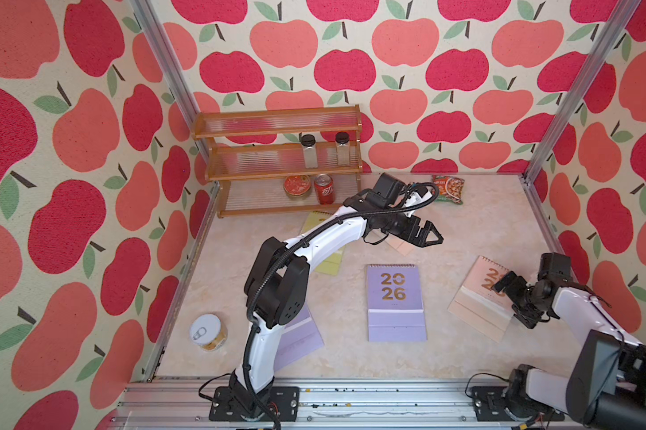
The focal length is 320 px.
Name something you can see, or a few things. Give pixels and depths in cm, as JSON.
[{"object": "flat red tin can", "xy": [297, 186], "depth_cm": 112.8}]
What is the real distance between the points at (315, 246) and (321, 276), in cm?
42.7
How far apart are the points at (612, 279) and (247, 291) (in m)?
0.885
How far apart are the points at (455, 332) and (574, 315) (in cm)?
35.6
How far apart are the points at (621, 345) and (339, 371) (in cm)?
58.8
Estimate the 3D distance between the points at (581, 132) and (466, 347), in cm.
72.6
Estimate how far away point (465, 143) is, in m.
1.172
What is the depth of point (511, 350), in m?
0.837
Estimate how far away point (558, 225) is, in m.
1.104
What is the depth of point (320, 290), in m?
0.939
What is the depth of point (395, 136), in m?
1.147
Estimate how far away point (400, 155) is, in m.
1.203
